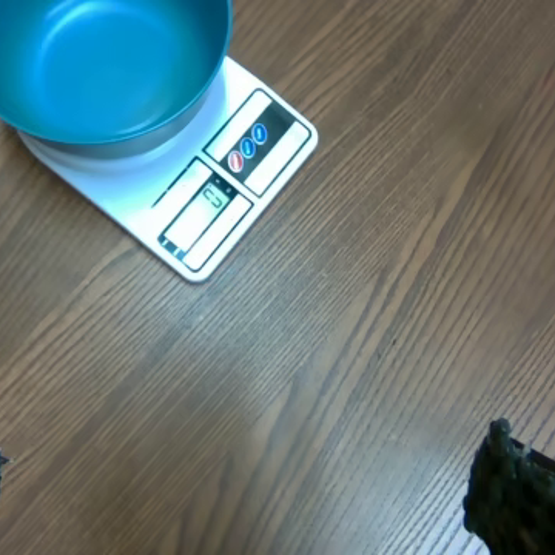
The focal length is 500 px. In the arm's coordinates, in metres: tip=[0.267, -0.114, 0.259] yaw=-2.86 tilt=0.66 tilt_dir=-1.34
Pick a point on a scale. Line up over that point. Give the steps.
Scale: at (185, 193)
Spot straight below the gripper: (224, 401)
Error right in the image ≈ -0.030 m
Error up in the image ≈ 0.147 m
Image right, in the arm's axes = (cos(yaw), sin(yaw)) = (cos(-2.86), sin(-2.86)) = (-0.961, -0.278)
Image up, in the arm's axes = (-sin(yaw), cos(yaw)) = (0.278, -0.961)
Move = error right * image right + error up * image up = -0.030 * (-0.961, -0.278) + 0.147 * (0.278, -0.961) = (0.070, -0.133) m
Target = tip + move = (0.267, -0.114) + (0.070, -0.133) = (0.337, -0.247) m
Length of the move = sqrt(0.070^2 + (-0.133)^2) = 0.150 m
Already lined up (within 0.02 m)? 0.150 >= 0.02, so no
